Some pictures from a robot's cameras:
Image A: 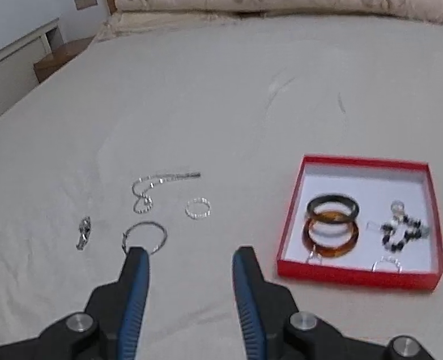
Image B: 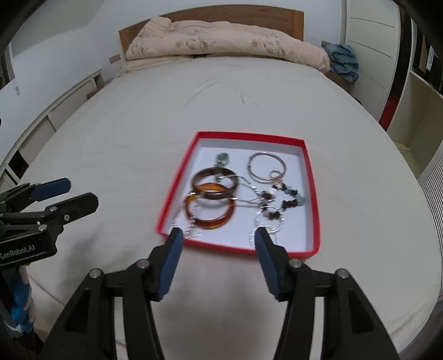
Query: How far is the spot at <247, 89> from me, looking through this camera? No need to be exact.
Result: 53 centimetres.
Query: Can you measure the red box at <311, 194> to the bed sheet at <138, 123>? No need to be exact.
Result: 48 centimetres.
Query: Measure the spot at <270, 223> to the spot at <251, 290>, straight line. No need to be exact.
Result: 10 centimetres.
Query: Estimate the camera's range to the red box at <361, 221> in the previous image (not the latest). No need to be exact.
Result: 45 centimetres.
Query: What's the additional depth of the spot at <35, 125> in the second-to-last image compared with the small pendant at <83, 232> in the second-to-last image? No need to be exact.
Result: 40 centimetres.
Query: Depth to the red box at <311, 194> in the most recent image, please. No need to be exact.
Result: 22 centimetres.
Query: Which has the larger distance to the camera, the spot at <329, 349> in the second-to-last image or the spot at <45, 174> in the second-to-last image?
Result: The spot at <45, 174> in the second-to-last image.
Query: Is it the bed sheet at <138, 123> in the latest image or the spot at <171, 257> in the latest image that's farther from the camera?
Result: The bed sheet at <138, 123> in the latest image.
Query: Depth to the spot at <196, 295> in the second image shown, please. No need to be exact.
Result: 18 centimetres.
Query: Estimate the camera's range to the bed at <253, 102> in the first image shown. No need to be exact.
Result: 79 centimetres.
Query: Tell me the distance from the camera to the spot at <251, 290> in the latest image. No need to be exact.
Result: 18 centimetres.
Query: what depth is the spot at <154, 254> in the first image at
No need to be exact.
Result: 47 centimetres.
